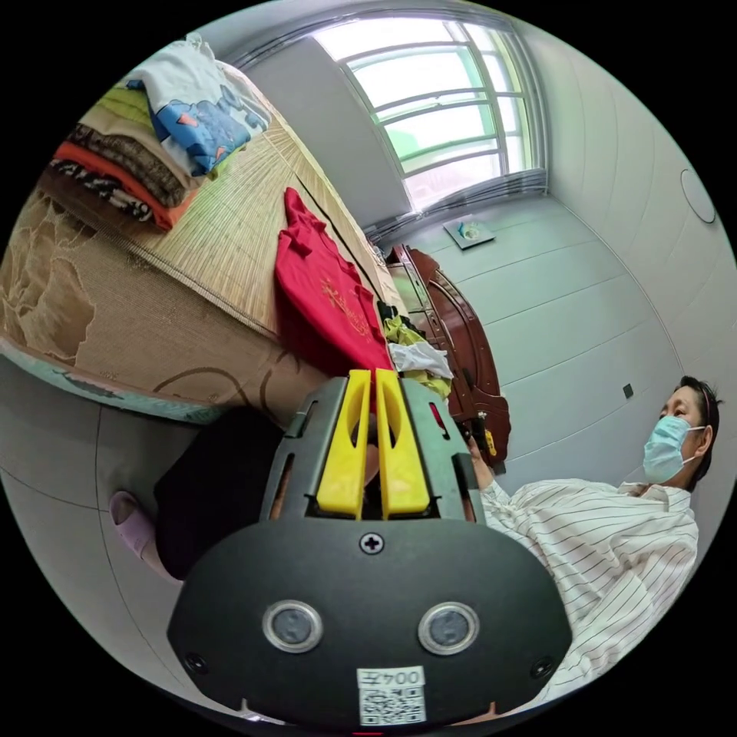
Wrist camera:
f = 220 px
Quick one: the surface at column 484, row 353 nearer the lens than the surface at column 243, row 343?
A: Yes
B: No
B: No
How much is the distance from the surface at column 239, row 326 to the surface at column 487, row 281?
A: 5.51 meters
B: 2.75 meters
B: 2.75 meters
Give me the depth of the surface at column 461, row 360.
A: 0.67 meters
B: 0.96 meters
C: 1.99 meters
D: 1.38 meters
C: 1.99 meters
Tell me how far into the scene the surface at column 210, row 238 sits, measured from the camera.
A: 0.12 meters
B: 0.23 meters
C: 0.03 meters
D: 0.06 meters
B: 0.23 meters
